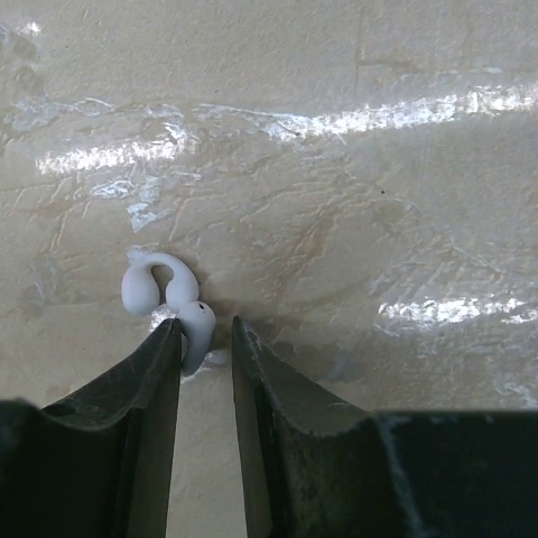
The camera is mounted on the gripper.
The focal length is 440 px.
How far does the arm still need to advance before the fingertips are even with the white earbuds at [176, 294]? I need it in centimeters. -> About 1.5 cm.
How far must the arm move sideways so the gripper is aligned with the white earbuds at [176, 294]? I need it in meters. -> Just about 0.010 m left.
